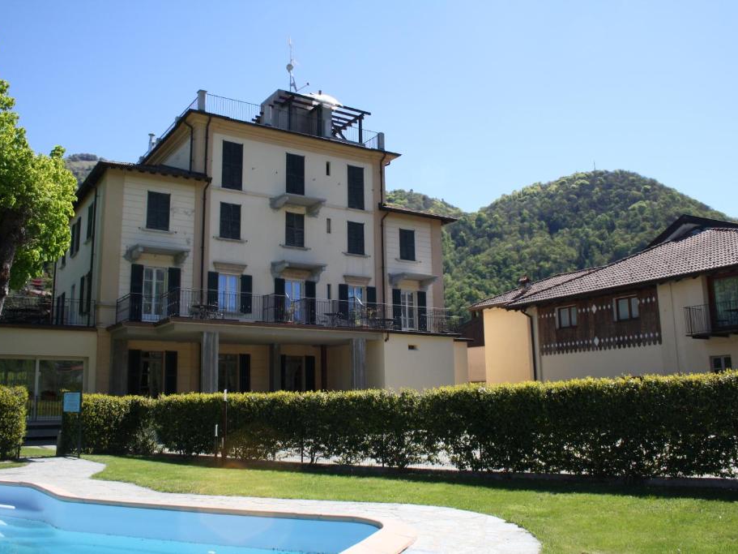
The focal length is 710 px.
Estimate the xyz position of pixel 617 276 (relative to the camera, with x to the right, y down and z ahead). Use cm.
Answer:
(1056, -4, 3032)

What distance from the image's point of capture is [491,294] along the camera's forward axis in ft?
216

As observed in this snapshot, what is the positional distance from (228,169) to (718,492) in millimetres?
22150

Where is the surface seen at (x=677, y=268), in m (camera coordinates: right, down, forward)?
(11.99, -0.35, 27.78)

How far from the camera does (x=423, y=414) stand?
14.4 metres

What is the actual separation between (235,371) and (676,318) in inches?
684

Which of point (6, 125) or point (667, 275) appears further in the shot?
point (667, 275)

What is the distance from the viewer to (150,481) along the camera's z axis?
42.8 ft

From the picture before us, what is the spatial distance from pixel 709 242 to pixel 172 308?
21.7 meters

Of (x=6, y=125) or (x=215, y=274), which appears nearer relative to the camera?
(x=6, y=125)

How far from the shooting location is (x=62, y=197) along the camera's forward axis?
20.8 m

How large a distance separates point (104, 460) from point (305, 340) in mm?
11533

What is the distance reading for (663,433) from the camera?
1155 centimetres

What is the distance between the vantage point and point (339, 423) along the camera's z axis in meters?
15.4

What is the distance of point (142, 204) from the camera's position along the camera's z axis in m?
26.5

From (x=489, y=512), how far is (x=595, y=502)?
5.39ft

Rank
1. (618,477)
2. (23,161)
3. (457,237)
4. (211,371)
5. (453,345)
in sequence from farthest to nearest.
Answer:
1. (457,237)
2. (453,345)
3. (211,371)
4. (23,161)
5. (618,477)

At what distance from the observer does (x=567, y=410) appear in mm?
12616

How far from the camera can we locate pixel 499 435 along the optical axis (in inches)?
523

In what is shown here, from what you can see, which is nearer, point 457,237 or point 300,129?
point 300,129

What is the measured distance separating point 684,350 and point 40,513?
23333 millimetres

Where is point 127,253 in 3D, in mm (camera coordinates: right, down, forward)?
(-8823, -859, 25743)

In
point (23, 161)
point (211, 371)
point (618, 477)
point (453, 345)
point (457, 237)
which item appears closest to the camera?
point (618, 477)
